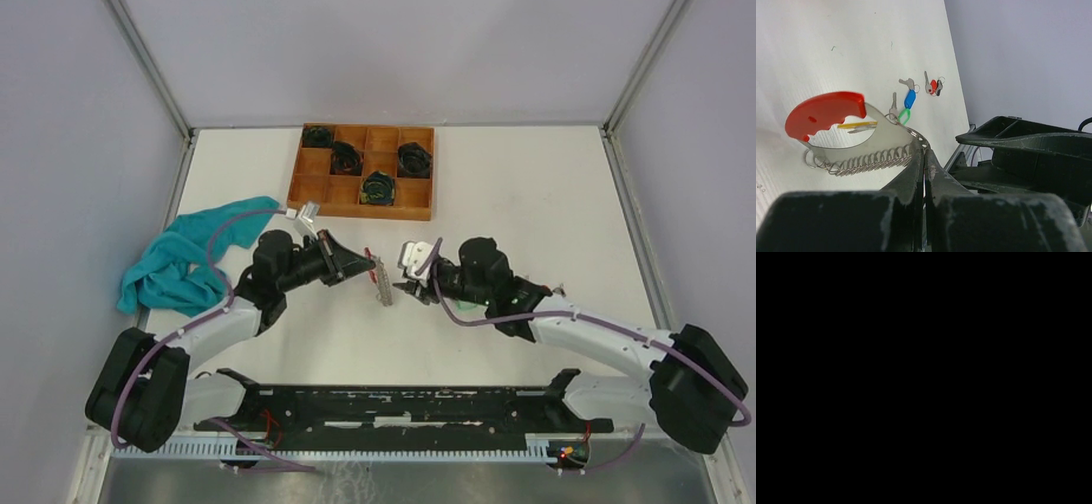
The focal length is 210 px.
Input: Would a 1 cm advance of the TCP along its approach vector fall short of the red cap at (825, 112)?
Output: Yes
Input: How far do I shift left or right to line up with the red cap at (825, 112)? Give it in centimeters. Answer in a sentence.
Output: Relative to the jaws, the side-to-side position of the red cap at (825, 112) is 7.1 cm to the left.
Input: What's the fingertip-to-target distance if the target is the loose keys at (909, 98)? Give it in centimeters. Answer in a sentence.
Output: The loose keys at (909, 98) sits 26.9 cm from the gripper's fingertips.
